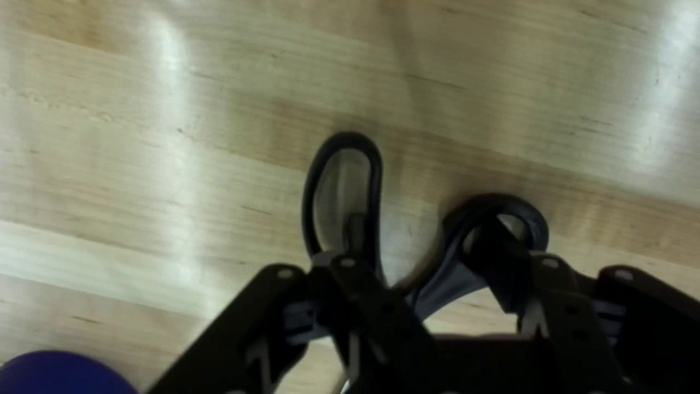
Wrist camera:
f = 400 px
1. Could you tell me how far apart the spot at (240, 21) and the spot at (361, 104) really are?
5.1 cm
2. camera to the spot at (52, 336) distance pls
18.6 cm
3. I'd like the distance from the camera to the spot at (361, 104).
14.9 cm
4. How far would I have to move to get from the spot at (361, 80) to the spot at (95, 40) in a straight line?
9.6 cm
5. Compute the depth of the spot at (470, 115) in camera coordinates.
15.0 cm
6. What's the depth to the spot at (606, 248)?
16.6 cm
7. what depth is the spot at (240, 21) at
14.1 cm
